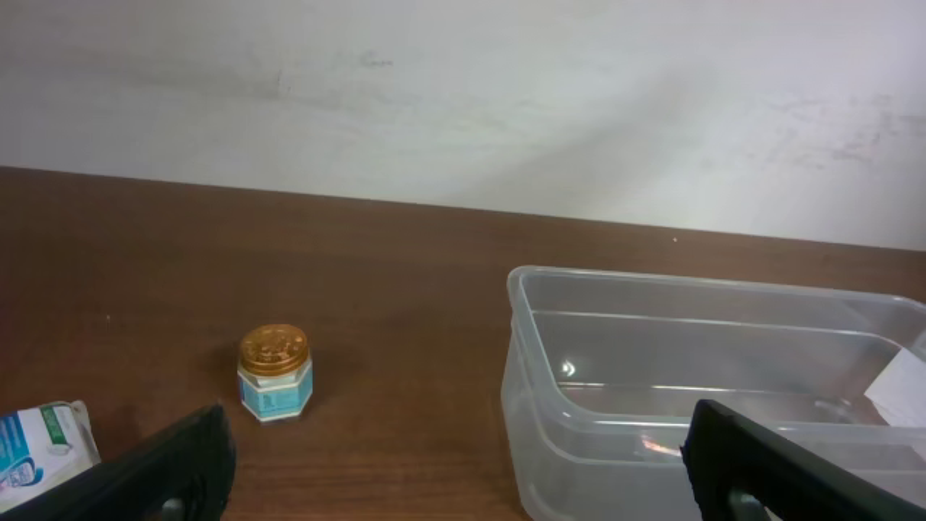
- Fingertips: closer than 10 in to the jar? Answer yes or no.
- Yes.
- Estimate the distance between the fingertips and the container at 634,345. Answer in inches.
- Approximately 11.3 in.
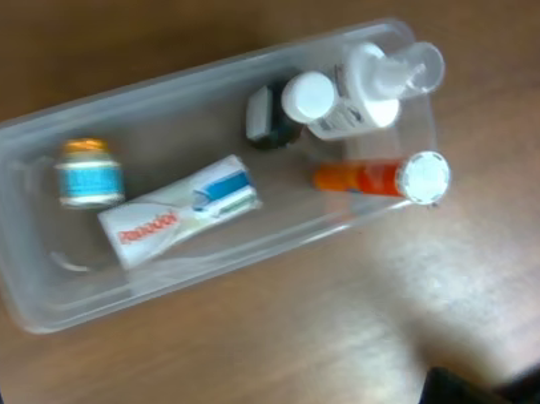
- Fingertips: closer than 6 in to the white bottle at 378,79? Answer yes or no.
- No.
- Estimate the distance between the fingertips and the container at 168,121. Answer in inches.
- Approximately 12.1 in.
